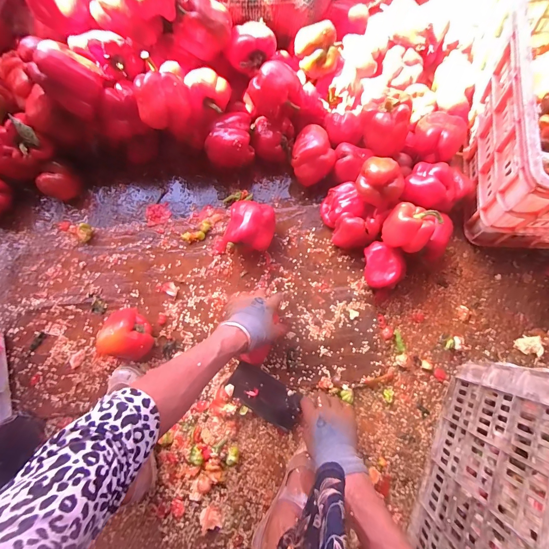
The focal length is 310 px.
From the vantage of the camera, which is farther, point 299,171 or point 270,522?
point 299,171

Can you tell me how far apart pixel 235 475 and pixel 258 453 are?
6.2cm

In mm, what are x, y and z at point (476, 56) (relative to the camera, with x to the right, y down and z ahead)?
(470, -506, 713)

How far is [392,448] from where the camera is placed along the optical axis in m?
0.621

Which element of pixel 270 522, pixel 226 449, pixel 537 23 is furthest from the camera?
pixel 537 23

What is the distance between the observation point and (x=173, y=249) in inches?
26.60

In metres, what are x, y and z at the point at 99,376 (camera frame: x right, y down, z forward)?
(-0.353, 0.205, 0.618)

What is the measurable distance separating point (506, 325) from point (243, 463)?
0.633 m

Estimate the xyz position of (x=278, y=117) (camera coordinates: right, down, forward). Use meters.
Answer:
(0.009, -0.322, 0.631)

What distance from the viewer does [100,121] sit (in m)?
0.610

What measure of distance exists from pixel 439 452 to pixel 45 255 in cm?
91.0

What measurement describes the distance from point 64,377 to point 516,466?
777 millimetres

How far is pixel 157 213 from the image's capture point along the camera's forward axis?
2.265 ft

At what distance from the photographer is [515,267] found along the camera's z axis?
2.285 ft

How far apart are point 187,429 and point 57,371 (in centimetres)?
28.7

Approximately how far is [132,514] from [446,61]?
1.199m

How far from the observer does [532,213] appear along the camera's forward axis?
52.5 centimetres

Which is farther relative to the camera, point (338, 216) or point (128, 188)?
point (128, 188)

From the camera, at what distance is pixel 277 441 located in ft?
2.031

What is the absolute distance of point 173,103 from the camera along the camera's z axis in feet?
1.858

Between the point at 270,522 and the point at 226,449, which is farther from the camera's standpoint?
the point at 226,449

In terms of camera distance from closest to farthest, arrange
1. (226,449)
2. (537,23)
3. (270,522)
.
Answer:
(270,522) < (226,449) < (537,23)

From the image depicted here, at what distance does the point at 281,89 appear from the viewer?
22.40 inches
